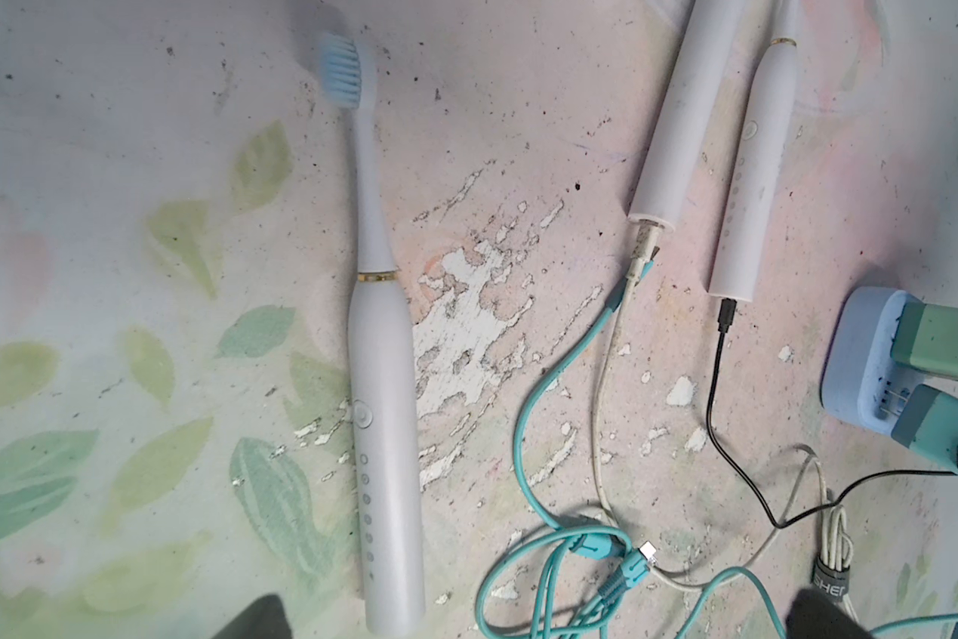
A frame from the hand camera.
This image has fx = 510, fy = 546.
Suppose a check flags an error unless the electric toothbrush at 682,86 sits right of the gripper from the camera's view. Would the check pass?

Yes

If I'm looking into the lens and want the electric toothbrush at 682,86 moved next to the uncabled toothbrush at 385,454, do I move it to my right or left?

Right

